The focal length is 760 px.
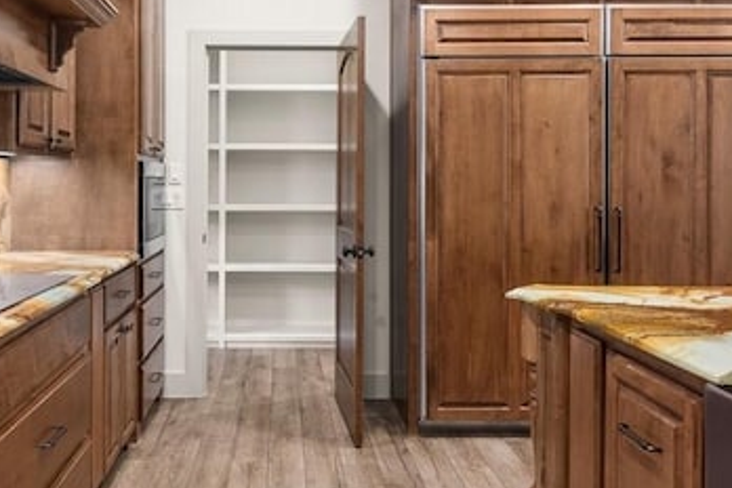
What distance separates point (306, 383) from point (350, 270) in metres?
1.16

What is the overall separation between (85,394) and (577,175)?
2.51 metres

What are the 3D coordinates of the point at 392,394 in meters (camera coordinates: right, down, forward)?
(0.13, 0.85, 4.49)

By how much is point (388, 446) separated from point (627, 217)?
160cm

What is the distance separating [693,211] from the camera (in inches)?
155

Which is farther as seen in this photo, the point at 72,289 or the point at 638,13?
the point at 638,13

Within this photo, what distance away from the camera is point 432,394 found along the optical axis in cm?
386

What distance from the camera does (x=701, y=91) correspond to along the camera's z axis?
152 inches

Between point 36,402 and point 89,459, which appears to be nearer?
point 36,402

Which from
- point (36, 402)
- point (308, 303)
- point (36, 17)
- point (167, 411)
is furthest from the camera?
point (308, 303)

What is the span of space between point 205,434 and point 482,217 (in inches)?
67.8

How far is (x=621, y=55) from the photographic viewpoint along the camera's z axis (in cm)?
381

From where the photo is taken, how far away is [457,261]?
150 inches

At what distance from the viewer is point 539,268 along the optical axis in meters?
3.85

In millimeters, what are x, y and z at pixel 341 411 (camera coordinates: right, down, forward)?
(-143, 879, 4146)

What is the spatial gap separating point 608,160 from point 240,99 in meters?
2.92

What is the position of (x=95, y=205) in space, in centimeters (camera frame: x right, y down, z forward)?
(-123, -17, 333)

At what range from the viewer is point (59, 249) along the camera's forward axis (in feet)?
11.0

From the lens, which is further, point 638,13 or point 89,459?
point 638,13

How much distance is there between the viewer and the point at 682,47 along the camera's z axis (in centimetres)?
385

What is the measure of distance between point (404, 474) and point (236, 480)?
0.72 meters

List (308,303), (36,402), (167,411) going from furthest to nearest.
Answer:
(308,303) → (167,411) → (36,402)

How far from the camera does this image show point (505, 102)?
377 centimetres
